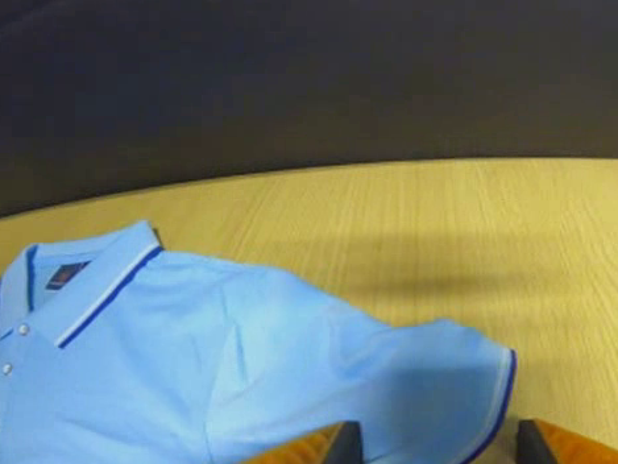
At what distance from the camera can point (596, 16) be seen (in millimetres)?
170

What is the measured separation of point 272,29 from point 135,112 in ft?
0.484

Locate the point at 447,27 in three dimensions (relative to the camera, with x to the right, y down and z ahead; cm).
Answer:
(7.4, -15.6, 21.4)

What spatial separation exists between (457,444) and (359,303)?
0.309ft

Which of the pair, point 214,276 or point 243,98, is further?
point 243,98

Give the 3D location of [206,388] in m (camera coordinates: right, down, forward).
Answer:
(-0.054, 0.079, 0.171)

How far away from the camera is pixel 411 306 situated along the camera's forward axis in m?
0.186

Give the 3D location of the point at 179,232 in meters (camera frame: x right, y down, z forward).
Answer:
(-0.104, -0.003, 0.301)

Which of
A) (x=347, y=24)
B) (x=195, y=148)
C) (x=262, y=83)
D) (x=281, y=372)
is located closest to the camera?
(x=281, y=372)

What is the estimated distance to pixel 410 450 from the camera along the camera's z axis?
0.124 meters

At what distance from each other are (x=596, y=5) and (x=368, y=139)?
0.215 m

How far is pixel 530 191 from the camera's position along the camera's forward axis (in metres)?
0.245

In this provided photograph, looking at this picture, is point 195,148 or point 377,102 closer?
point 377,102

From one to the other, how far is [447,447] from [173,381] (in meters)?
0.134

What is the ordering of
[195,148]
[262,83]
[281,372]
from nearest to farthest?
[281,372] → [262,83] → [195,148]

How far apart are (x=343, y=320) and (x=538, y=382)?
92 mm

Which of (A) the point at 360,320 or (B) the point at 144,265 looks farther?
(B) the point at 144,265

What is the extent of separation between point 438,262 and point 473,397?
0.092 m

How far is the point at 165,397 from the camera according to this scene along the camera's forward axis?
6.74 inches

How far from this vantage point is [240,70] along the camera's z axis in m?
0.267

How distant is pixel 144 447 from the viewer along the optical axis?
151 mm

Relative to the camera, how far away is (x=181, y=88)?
0.927 feet

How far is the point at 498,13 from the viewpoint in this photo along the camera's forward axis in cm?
19.5
